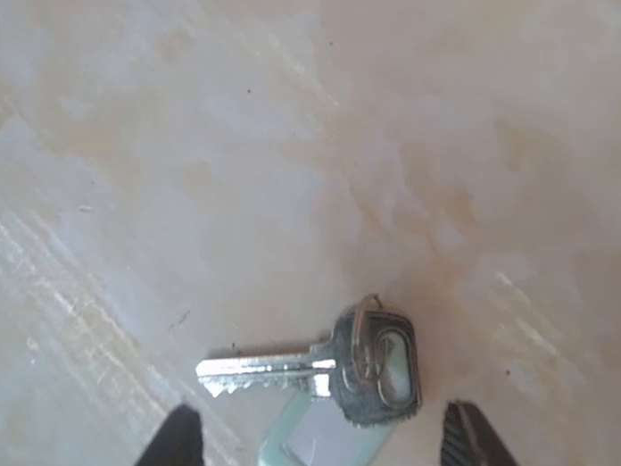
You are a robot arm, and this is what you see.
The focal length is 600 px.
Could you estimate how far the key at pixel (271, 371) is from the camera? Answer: It's 156 mm away.
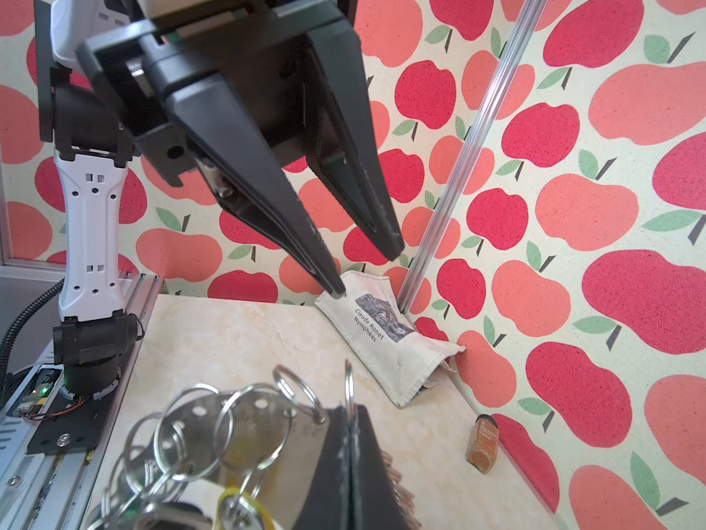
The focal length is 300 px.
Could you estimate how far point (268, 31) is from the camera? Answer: It's 101 mm away.
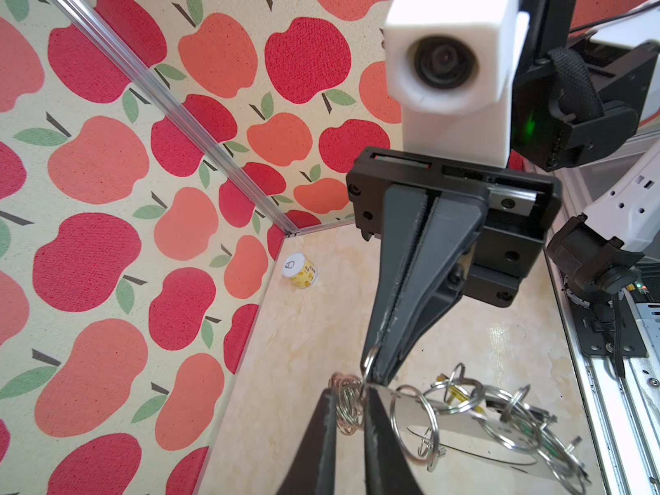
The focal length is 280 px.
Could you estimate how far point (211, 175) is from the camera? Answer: It's 811 mm away.
